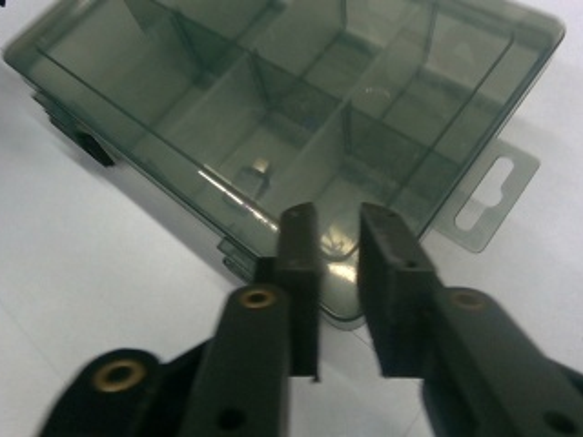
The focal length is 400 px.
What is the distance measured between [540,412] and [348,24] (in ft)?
0.706

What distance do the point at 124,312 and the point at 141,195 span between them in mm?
58

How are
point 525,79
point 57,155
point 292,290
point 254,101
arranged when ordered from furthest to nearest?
point 57,155 > point 254,101 > point 525,79 > point 292,290

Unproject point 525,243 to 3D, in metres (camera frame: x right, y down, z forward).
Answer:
(0.098, 0.010, 0.162)

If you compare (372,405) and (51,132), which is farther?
(51,132)

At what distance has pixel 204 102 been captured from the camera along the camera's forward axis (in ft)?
0.547

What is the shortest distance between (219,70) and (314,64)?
0.054 m

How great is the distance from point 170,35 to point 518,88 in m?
0.157

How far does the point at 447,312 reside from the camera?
0.068 m

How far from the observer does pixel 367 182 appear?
0.587 feet

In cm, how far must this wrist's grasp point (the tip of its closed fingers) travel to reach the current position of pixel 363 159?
8.0

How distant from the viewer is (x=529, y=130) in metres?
0.180

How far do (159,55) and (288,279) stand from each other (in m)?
0.163

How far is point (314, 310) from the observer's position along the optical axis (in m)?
0.077

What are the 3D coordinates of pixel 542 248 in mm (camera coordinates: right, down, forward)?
(103, 12, 160)

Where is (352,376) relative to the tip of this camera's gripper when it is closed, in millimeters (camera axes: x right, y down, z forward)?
(12, 55, 42)

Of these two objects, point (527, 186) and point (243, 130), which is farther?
point (243, 130)

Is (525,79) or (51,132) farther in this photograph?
(51,132)

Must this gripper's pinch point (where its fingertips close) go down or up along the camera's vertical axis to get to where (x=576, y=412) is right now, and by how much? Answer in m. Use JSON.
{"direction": "down", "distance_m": 0.017}

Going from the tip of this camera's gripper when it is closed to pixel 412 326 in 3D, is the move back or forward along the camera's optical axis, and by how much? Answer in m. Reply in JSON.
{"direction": "back", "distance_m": 0.036}

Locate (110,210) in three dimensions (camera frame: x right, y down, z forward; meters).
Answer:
(-0.091, -0.004, 0.201)

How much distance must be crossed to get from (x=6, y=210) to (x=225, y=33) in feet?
0.489

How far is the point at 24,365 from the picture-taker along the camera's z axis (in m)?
0.179

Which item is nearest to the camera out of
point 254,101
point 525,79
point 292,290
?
point 292,290

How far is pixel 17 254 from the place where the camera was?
0.201 metres

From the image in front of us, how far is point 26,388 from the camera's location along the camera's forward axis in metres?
0.175

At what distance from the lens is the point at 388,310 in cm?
7.7
